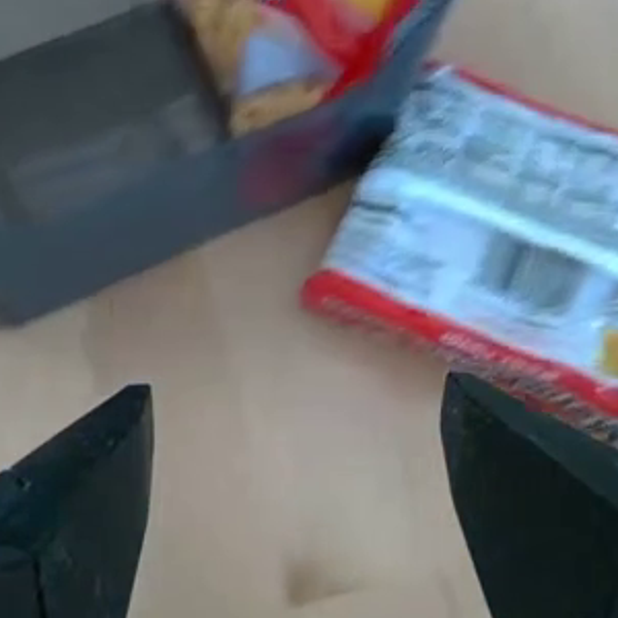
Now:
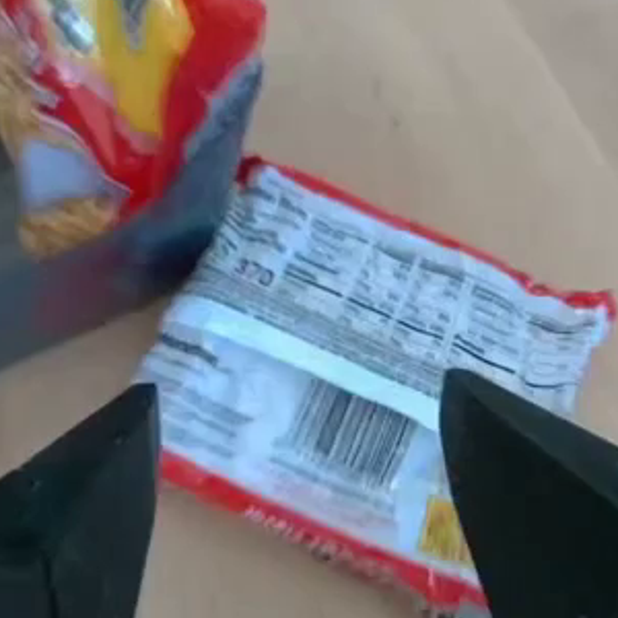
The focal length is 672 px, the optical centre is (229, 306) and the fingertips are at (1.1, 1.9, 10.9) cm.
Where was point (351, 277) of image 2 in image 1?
[520, 155]
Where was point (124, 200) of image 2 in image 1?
[333, 81]
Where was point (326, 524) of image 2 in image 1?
[513, 346]
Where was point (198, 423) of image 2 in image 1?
[397, 268]
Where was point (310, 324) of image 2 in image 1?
[487, 191]
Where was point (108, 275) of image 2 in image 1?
[307, 152]
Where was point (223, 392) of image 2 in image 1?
[417, 243]
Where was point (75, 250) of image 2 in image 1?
[280, 129]
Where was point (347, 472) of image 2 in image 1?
[529, 307]
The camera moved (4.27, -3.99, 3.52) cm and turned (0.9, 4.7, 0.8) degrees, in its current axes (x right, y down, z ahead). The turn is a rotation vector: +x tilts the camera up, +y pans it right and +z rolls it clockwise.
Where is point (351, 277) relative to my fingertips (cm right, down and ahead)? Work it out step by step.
Match in image 1: (520, 155)
Lens distortion: small
With the camera's turn undone = (520, 155) rotated by (-0.9, -4.7, -0.8) degrees = (454, 167)
Parallax in y = 167 - 277 = -110 px
Pixels from centre = 167 - 306 = -139 px
Depth = (focal length * move down - pixels from centre * move ahead) / parallax = (672 * (-3.99) - (-139) * 3.52) / (-110) = (-2681.28 - (-489.28)) / (-110) = -2192 / (-110) = 19.9 cm
Right of the camera = (x - centre x) * depth / focal length = (351 - 229) * 19.9 / 672 = 3.6 cm
Down from the camera = (y - centre y) * depth / focal length = (277 - 306) * 19.9 / 672 = -0.9 cm
Offset = (right, down, depth) - fingertips = (3.6, -0.9, 19.9) - (1.1, 1.9, 10.9) = (2.5, -2.8, 9.0) cm
Between the fingers? no
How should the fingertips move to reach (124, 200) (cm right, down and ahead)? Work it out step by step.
Match in image 1: (333, 81)
Lens distortion: small
With the camera's turn undone = (333, 81) rotated by (-0.9, -4.7, -0.8) degrees = (274, 94)
Parallax in x = 274 - 124 = 150 px
Pixels from centre = 274 - 229 = 45 px
Depth = (focal length * move right - pixels from centre * move ahead) / parallax = (672 * 4.27 - 45 * 3.52) / 150 = (2869.44 - 158.4) / 150 = 2711.04 / 150 = 18.1 cm
Right of the camera = (x - centre x) * depth / focal length = (124 - 229) * 18.1 / 672 = -2.8 cm
Down from the camera = (y - centre y) * depth / focal length = (200 - 306) * 18.1 / 672 = -2.9 cm
Offset = (right, down, depth) - fingertips = (-2.8, -2.9, 18.1) - (1.1, 1.9, 10.9) = (-3.9, -4.8, 7.2) cm
Between the fingers? no
